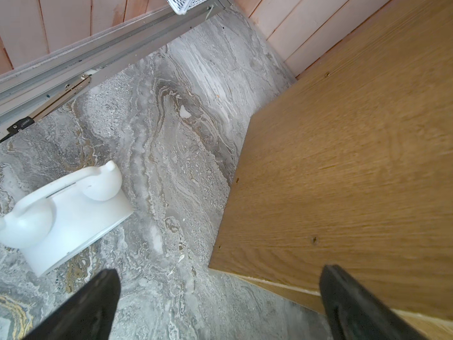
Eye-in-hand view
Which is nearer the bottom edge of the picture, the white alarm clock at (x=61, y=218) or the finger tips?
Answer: the finger tips
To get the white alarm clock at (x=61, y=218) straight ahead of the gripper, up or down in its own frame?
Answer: down
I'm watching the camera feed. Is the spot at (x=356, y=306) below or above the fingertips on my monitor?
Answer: below
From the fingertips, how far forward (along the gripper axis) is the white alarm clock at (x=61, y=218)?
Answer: 2.3in
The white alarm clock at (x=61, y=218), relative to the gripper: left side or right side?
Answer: left
